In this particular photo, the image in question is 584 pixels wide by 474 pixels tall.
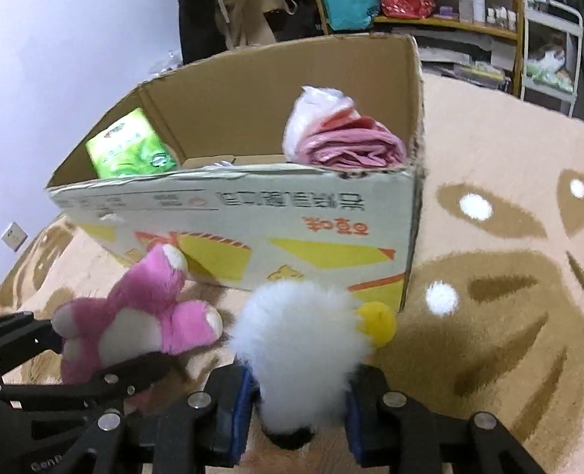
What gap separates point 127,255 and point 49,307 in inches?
5.34

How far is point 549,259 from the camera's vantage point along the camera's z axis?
0.155m

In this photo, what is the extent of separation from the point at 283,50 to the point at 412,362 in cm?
22.1

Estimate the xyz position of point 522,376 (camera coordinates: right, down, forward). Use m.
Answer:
(0.128, 0.074, 0.120)

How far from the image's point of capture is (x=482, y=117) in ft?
0.939

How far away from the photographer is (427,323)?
0.517 ft

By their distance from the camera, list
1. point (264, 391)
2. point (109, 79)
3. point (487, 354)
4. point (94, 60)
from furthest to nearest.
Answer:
point (109, 79), point (94, 60), point (487, 354), point (264, 391)

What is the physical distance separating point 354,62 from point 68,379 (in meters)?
0.270

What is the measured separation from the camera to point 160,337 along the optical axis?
14.9 cm

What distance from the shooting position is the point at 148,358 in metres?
0.141

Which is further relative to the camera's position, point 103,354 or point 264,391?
point 103,354

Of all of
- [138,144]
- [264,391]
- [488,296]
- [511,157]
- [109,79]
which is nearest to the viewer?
[264,391]

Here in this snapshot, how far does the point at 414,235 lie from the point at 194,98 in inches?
9.07

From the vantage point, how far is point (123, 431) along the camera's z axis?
0.057 meters

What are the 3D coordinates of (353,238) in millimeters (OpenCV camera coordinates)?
(24, 0, 116)

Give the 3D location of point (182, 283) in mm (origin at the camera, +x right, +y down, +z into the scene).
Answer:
(-62, 25, 163)

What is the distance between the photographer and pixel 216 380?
0.279 ft

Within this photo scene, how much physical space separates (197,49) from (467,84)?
37.25 inches

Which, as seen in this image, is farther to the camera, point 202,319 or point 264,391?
point 202,319

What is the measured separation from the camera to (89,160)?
8.22 inches

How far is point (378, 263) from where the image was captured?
0.415ft

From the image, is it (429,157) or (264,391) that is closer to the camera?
(264,391)

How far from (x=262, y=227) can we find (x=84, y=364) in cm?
12.8
